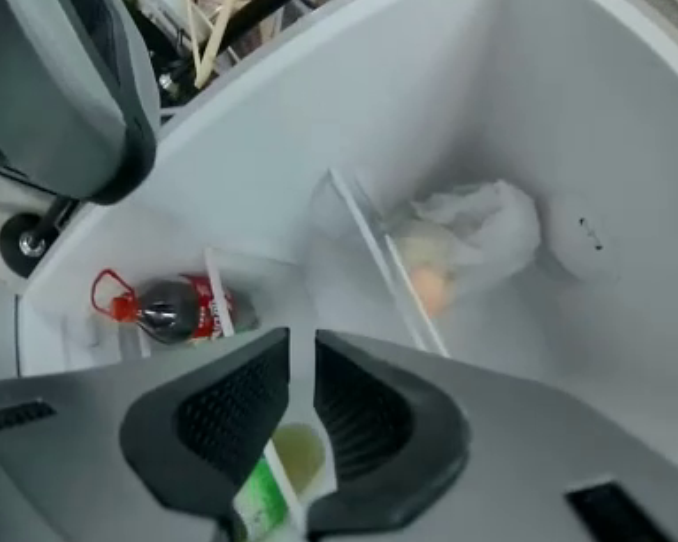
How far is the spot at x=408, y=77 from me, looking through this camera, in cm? 20.0 cm
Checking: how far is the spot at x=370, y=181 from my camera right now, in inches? 14.3 in
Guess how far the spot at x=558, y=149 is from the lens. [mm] 207 mm
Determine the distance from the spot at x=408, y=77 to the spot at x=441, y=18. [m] 0.060 m
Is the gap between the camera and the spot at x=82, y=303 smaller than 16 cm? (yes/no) no
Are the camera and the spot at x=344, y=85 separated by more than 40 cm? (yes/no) no
